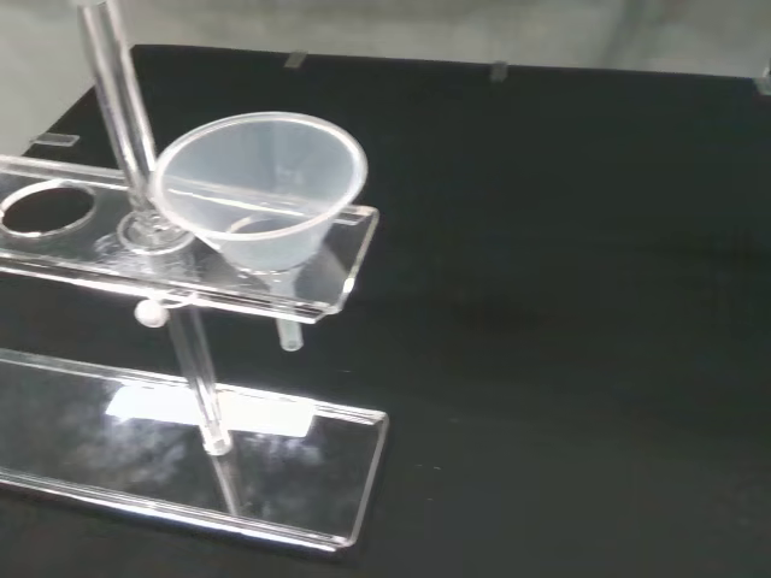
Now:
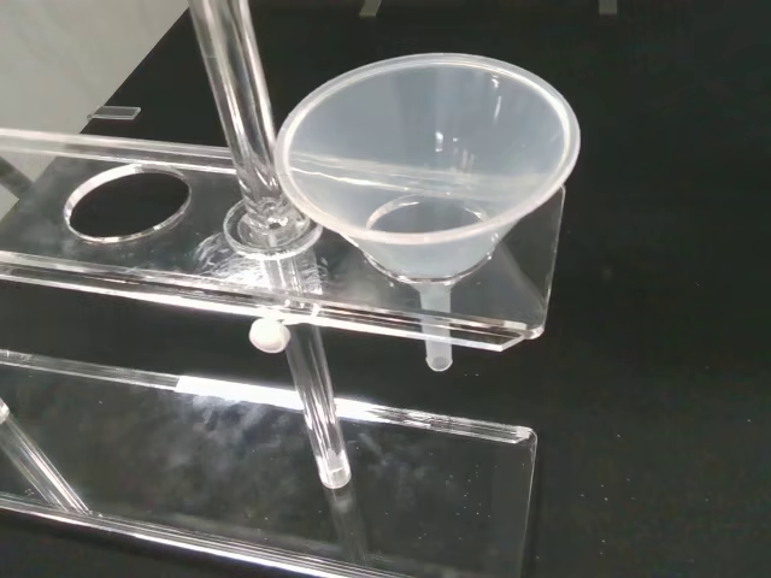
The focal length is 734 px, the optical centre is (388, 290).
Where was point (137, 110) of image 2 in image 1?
[76, 138]
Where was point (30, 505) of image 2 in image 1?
out of view
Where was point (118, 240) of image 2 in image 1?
[37, 235]
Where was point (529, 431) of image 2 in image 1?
[383, 414]
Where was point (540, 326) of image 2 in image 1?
[337, 305]
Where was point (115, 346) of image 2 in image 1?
[39, 338]
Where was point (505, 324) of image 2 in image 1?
[315, 303]
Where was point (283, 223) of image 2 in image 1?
[165, 229]
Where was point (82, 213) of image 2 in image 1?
[13, 216]
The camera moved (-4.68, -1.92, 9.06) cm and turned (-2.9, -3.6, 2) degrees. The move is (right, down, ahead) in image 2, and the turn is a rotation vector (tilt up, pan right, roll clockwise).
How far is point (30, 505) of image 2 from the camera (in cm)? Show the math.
In image 1: out of view, so can't triangulate
Estimated depth ~ 38.9 cm
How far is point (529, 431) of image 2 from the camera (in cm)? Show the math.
In image 1: (383, 414)
Lens distortion: small
Without the rotation = (383, 414) rotated by (2.9, 3.6, -2) degrees = (433, 376)
Shift in x = 433 - 529 = -96 px
Pixels from centre = 433 - 388 = 45 px
Depth = (focal length * move right - pixels from centre * move ahead) / shift = (734 * (-4.68) - 45 * 9.06) / (-96) = (-3435.12 - 407.7) / (-96) = -3842.82 / (-96) = 40.0 cm
